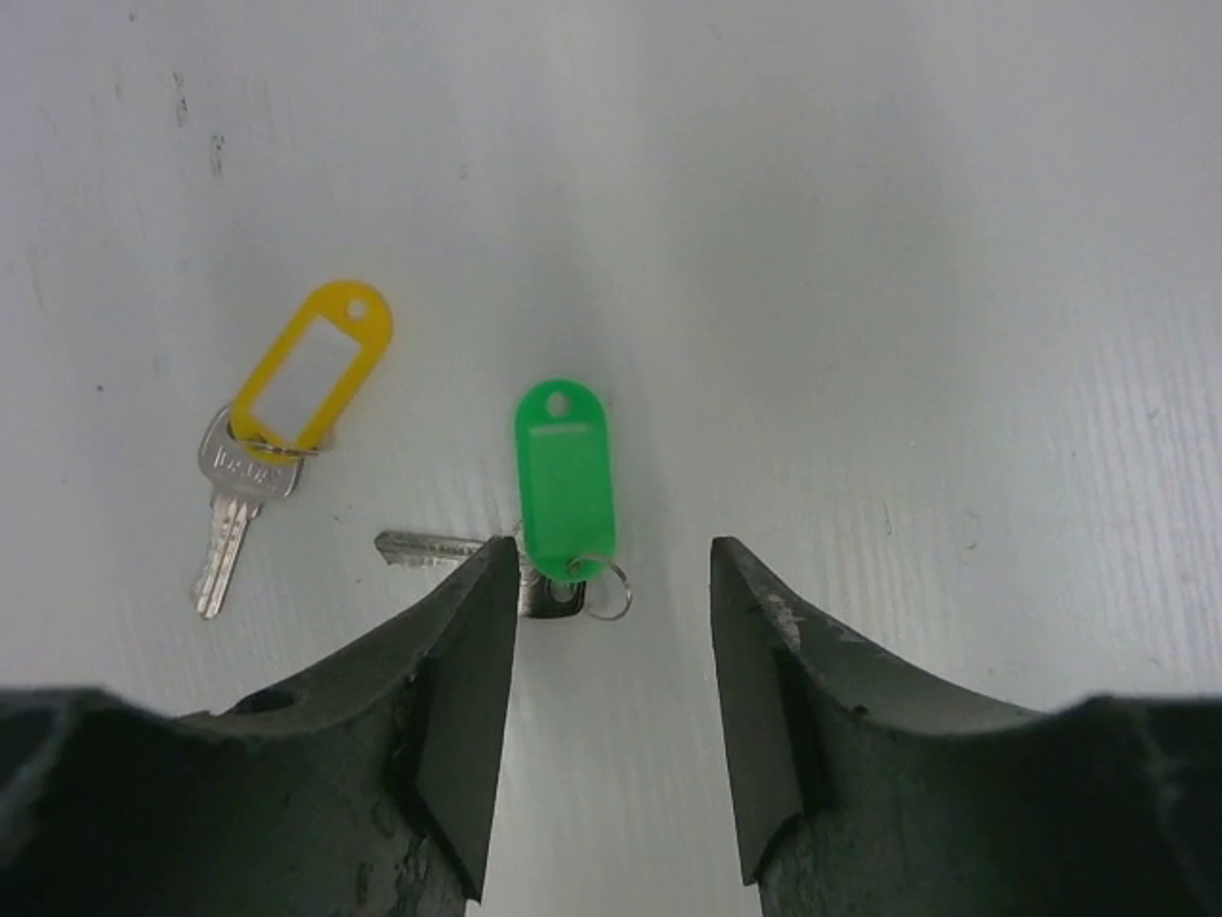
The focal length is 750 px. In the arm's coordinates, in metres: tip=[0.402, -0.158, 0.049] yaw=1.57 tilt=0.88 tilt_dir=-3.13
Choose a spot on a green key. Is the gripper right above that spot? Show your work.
Green key: pixel (566, 488)
Spot straight below the gripper: (614, 537)
Error right in the picture ≈ -0.012 m
Error up in the picture ≈ 0.012 m
Picture right, in the arm's axes = (cos(yaw), sin(yaw)) = (cos(1.57), sin(1.57)) = (0.001, 1.000)
Picture up, in the arm's axes = (-sin(yaw), cos(yaw)) = (-1.000, 0.001)
Move = error right * picture right + error up * picture up = -0.012 * (0.001, 1.000) + 0.012 * (-1.000, 0.001) = (-0.012, -0.012) m
Target = tip + move = (0.402, -0.158) + (-0.012, -0.012) = (0.390, -0.170) m
Distance to move = sqrt((-0.012)^2 + (-0.012)^2) = 0.017 m
Lined up (within 0.02 m)? 0.017 < 0.02, so yes
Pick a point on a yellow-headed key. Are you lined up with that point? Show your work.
Yellow-headed key: pixel (337, 335)
Spot straight below the gripper: (614, 537)
Error right in the picture ≈ -0.067 m
Error up in the picture ≈ 0.049 m
Picture right, in the arm's axes = (cos(yaw), sin(yaw)) = (cos(1.57), sin(1.57)) = (0.001, 1.000)
Picture up, in the arm's axes = (-sin(yaw), cos(yaw)) = (-1.000, 0.001)
Move = error right * picture right + error up * picture up = -0.067 * (0.001, 1.000) + 0.049 * (-1.000, 0.001) = (-0.049, -0.067) m
Target = tip + move = (0.402, -0.158) + (-0.049, -0.067) = (0.353, -0.225) m
Distance to move = sqrt((-0.049)^2 + (-0.067)^2) = 0.083 m
Lined up (within 0.02 m)? 0.083 >= 0.02, so no
